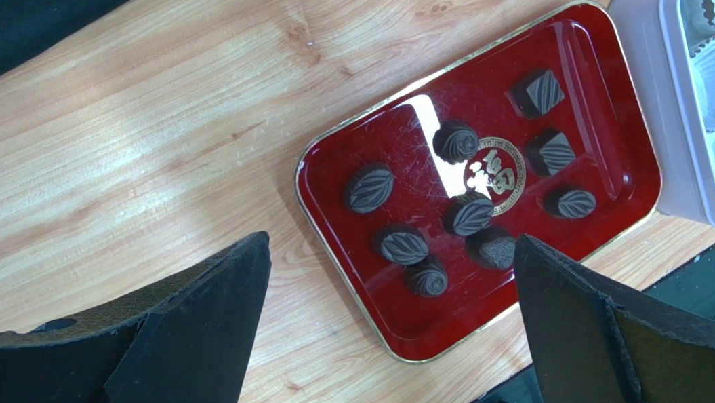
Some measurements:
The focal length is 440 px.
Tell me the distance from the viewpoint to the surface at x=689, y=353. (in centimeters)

5.7

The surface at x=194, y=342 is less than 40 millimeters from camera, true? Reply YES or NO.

NO

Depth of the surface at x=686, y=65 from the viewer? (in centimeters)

25.6

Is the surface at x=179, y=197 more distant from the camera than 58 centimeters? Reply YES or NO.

NO

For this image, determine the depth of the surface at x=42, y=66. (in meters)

0.239

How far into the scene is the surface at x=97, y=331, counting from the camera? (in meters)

0.071

